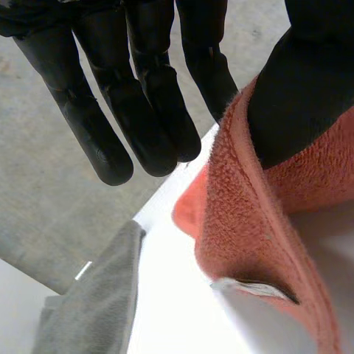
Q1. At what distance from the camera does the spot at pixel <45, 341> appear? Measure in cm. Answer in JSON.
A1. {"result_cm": 38.9}

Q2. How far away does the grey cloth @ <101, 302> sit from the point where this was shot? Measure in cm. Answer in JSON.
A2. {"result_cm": 37.9}

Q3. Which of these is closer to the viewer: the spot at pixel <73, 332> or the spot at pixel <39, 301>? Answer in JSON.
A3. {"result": "spot at pixel <73, 332>"}

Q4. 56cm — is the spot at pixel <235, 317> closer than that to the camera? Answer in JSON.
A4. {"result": true}

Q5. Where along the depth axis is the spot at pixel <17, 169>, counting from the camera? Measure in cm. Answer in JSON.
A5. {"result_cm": 62.3}

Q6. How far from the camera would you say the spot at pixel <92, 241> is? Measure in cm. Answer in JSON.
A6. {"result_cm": 68.2}

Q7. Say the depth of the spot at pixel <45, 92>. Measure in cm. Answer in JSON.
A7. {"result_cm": 61.6}

